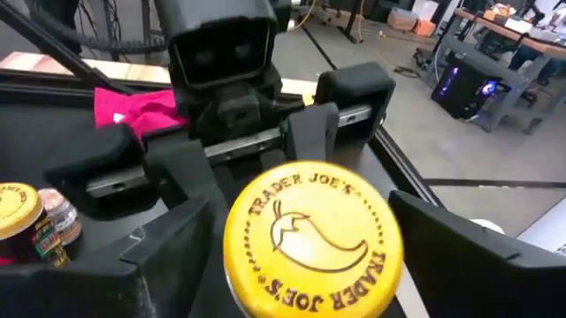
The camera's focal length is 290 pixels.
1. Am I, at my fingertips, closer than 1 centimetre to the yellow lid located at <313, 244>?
No
